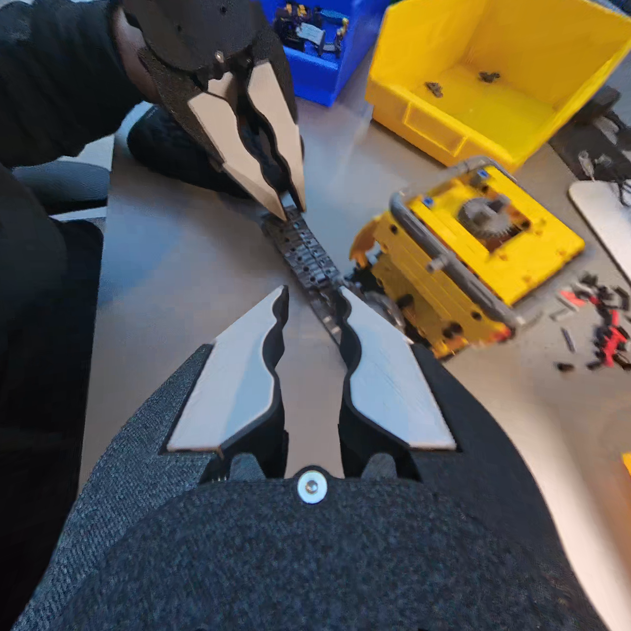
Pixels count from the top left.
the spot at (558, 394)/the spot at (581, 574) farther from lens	spot at (558, 394)
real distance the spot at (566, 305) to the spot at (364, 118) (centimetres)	33.8
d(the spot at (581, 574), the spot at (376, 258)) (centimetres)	25.8
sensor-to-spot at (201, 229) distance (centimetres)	26.3
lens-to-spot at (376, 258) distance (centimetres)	19.4
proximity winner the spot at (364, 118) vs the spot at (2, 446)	spot at (2, 446)
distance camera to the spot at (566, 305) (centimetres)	27.1
